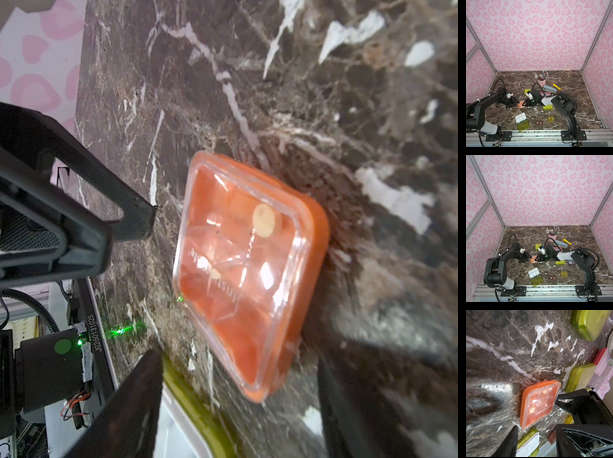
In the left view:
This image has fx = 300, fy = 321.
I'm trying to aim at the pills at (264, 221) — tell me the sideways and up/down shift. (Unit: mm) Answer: 9 right; 34 up
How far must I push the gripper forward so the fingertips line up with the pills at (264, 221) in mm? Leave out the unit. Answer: 27
